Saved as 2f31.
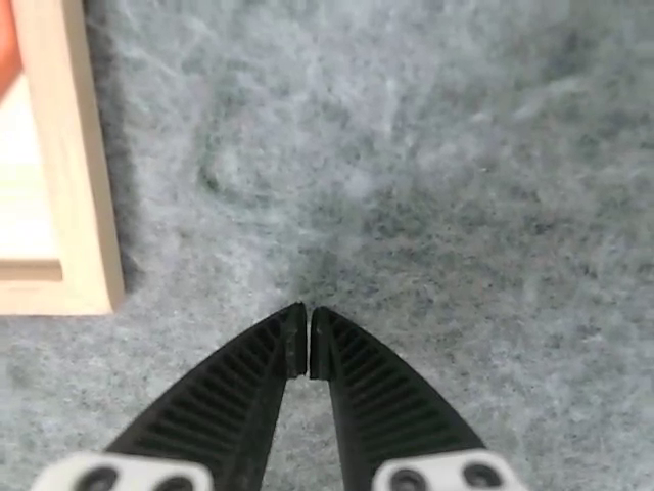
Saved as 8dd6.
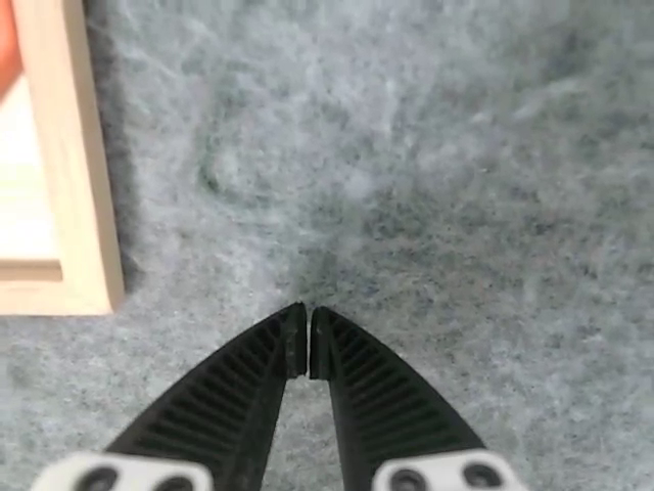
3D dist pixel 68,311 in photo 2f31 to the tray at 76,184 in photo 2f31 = 1.3 inches
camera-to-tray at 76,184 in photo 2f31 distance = 4.2 inches
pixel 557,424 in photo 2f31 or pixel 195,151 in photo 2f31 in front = pixel 195,151 in photo 2f31
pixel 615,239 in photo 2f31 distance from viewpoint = 4.7 inches
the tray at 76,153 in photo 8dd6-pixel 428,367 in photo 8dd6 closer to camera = the tray at 76,153 in photo 8dd6
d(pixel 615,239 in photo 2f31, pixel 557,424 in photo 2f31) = 2.3 inches
